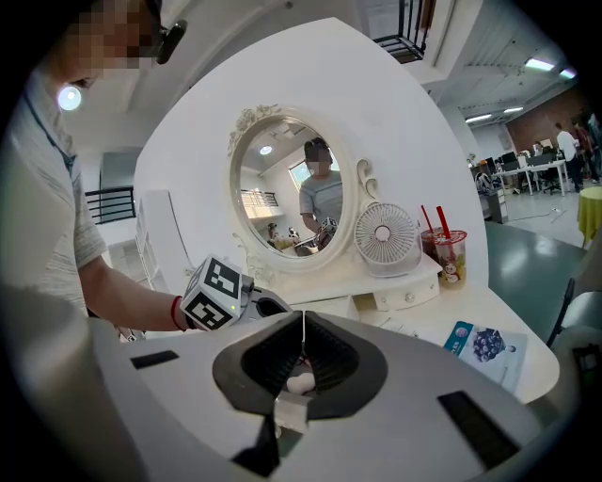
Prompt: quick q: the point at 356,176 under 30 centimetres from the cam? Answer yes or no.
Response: no

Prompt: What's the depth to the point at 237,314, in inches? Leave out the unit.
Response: 6.1

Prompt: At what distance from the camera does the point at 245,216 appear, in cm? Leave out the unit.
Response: 62.7

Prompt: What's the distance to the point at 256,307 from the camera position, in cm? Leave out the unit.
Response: 22.0

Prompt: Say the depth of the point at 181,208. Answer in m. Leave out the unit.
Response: 0.908

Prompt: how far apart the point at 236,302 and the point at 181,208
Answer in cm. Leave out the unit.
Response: 120.0

